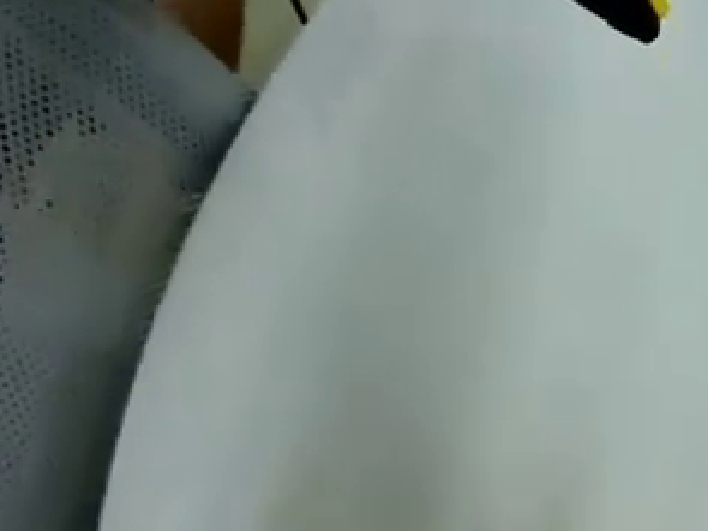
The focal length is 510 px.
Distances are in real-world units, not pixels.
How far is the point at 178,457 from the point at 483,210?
120 millimetres

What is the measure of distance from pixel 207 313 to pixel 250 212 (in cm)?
3.8

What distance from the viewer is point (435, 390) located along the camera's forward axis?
132 millimetres

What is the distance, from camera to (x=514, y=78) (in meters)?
0.18

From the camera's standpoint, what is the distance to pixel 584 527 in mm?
106

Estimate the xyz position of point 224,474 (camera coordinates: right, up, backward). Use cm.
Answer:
(-3.9, -5.8, -13.5)

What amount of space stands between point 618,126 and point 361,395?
129 millimetres

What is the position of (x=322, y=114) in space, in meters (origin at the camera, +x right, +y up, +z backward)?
(-0.013, 0.058, -0.190)

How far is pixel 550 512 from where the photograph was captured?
110 mm

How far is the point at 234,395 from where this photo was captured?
146 mm

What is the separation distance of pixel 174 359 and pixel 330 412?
0.06 meters

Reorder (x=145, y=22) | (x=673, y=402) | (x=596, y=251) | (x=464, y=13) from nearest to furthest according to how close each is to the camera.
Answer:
(x=673, y=402), (x=596, y=251), (x=145, y=22), (x=464, y=13)

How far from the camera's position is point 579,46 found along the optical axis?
184 millimetres

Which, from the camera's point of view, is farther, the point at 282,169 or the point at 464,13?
the point at 464,13

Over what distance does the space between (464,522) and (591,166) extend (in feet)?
0.39

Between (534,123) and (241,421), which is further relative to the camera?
(534,123)

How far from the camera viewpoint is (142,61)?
0.17m

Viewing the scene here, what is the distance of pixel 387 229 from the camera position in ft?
0.52

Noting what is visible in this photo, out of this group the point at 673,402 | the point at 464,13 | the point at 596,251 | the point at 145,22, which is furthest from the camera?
the point at 464,13

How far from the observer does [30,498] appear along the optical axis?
5.61 inches

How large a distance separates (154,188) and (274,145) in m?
0.05

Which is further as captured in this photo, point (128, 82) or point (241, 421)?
point (128, 82)

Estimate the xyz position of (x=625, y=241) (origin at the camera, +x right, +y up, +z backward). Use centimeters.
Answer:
(8.1, 1.1, -14.0)
